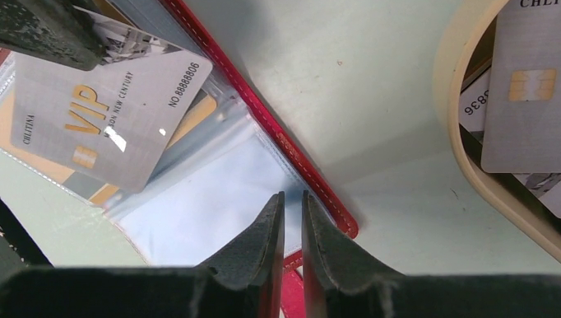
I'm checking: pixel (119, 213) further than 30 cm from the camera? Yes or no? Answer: No
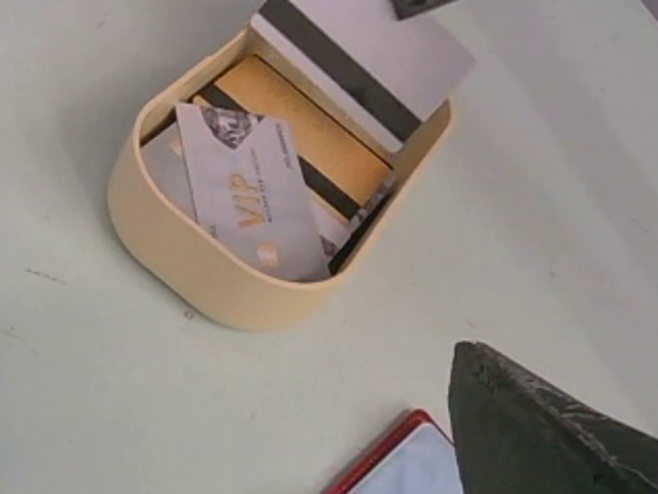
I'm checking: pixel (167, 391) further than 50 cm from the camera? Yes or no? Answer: No
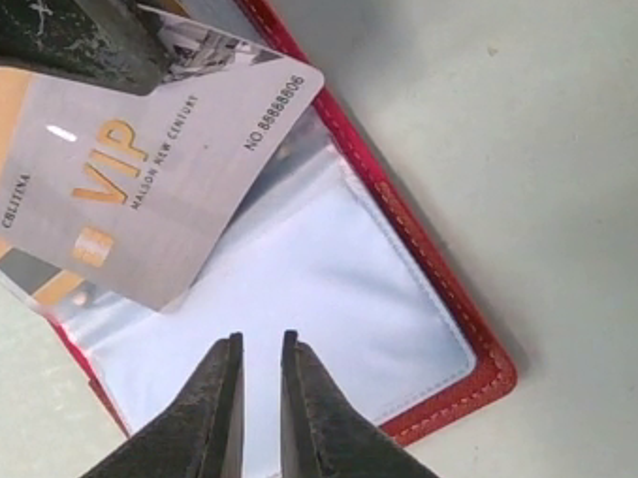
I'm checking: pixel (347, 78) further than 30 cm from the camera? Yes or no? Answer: No
